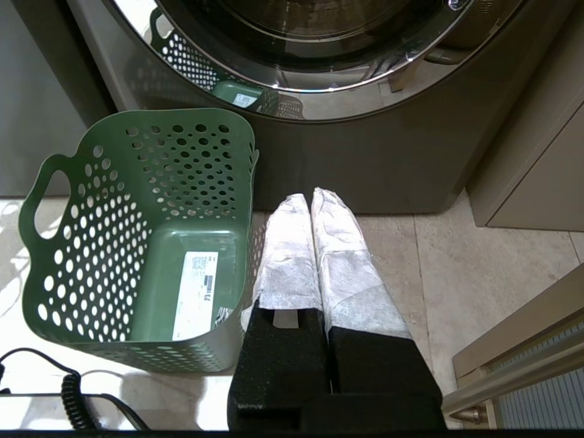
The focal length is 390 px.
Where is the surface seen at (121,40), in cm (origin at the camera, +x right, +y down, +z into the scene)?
(-24.3, -25.6, 55.2)

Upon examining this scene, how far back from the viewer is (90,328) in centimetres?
59.3

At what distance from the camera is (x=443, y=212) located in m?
0.881

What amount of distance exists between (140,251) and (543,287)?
82.1 cm

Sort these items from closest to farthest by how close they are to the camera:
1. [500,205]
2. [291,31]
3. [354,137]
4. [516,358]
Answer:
[516,358] → [291,31] → [354,137] → [500,205]

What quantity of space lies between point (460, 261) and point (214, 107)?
0.578 metres

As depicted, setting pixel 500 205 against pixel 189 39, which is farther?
pixel 500 205

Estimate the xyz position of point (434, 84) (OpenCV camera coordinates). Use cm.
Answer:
(20.3, -19.3, 56.8)

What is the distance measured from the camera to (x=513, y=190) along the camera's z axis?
2.472 feet

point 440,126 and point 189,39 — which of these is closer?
point 189,39

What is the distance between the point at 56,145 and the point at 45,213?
0.216m

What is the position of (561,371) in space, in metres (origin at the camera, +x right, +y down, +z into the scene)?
(0.232, 0.131, 0.343)

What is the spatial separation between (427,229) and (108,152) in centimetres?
65.4

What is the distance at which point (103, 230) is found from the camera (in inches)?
25.54

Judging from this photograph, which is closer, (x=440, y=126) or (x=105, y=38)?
(x=105, y=38)

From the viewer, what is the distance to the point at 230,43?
552 millimetres

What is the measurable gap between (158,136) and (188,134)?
0.173 feet

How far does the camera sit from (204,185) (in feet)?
2.528

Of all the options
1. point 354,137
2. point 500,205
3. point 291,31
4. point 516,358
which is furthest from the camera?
point 500,205

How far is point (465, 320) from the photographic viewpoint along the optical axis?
2.510 feet

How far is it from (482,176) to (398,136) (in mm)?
266

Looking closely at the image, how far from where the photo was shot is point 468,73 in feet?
1.843

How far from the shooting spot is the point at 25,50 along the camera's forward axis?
0.590 m
